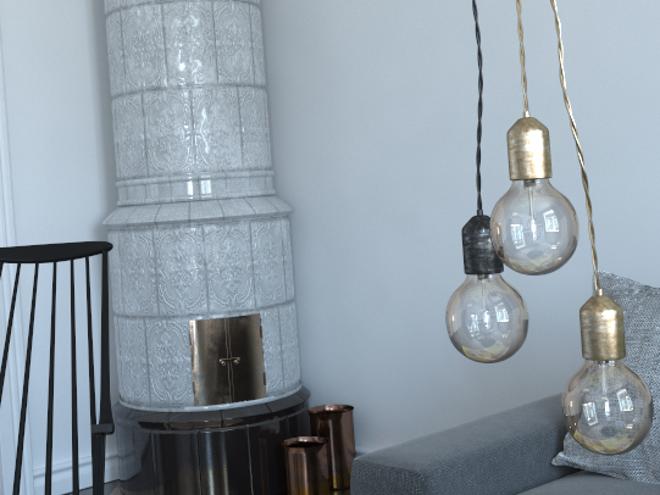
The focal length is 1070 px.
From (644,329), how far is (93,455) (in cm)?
134

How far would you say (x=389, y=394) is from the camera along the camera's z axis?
13.1 feet

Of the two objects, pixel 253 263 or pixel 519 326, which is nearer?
pixel 519 326

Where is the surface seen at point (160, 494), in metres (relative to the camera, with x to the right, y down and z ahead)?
(-0.61, 0.89, 3.89)

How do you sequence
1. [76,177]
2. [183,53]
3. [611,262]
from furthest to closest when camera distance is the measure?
[76,177] > [183,53] > [611,262]

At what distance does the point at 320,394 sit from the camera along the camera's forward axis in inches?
167

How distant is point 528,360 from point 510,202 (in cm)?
270

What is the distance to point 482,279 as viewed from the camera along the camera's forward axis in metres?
0.97

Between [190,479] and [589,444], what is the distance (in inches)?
122

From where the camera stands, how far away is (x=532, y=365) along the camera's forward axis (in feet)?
11.5

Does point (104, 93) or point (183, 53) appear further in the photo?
point (104, 93)

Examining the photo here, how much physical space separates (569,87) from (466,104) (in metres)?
0.39

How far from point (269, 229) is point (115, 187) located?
0.75 meters

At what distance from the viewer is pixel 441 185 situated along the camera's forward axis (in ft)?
12.2

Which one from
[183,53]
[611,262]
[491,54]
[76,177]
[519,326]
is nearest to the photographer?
[519,326]

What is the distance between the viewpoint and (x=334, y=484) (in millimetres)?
3966

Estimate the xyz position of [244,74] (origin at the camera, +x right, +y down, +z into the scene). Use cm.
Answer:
(-32, -64, 396)

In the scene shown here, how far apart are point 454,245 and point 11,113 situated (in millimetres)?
1726

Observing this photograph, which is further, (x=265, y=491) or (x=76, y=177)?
(x=76, y=177)

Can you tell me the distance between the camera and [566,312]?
3.41 m

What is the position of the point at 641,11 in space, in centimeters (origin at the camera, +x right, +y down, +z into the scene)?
(89, -68, 313)

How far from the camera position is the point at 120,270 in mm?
3970

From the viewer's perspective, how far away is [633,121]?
3181 millimetres
